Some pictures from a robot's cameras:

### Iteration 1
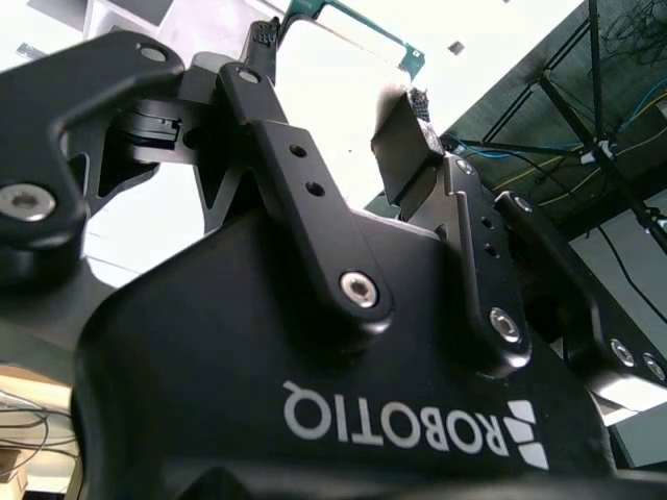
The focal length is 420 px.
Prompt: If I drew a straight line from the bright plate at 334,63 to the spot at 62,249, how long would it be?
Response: 11.1 centimetres


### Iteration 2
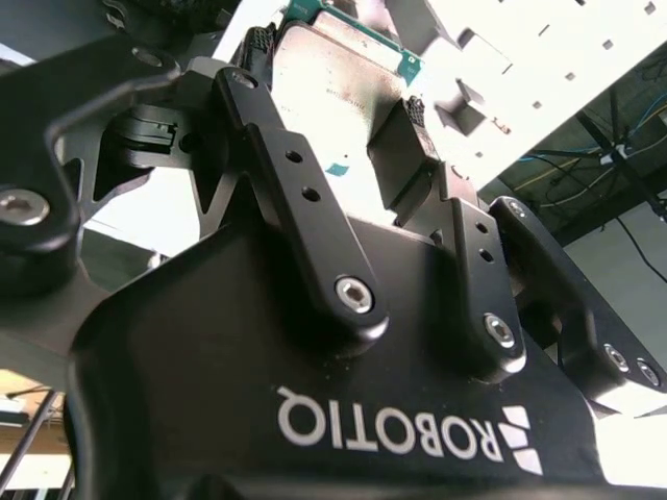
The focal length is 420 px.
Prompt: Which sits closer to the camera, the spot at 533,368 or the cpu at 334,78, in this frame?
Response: the spot at 533,368

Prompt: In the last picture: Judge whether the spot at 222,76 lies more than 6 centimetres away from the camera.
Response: yes

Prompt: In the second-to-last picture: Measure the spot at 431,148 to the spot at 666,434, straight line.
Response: 106.5 centimetres

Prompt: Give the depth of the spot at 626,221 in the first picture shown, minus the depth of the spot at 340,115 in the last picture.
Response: 103.8 centimetres

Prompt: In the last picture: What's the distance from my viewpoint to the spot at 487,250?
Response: 10.2 centimetres

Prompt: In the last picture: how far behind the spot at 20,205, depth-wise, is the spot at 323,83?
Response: 8.6 centimetres

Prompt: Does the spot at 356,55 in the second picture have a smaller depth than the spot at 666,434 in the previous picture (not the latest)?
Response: yes

